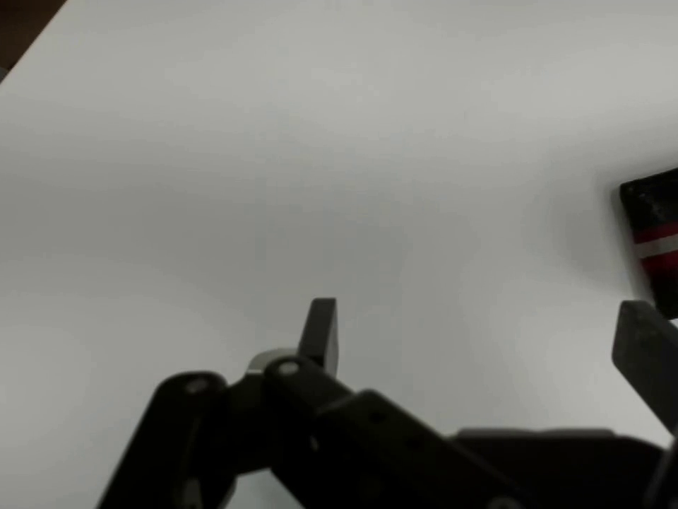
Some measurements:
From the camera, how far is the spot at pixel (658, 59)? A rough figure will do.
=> about 13 inches
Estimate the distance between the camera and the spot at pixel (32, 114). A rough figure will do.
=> about 17 inches
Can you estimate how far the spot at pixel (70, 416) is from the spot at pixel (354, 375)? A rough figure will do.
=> about 9 inches
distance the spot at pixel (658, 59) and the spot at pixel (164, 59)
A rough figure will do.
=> about 14 inches
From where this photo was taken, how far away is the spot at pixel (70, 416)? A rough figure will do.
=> about 16 inches
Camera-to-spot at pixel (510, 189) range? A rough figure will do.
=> about 13 inches
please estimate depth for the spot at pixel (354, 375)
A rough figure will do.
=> about 14 inches
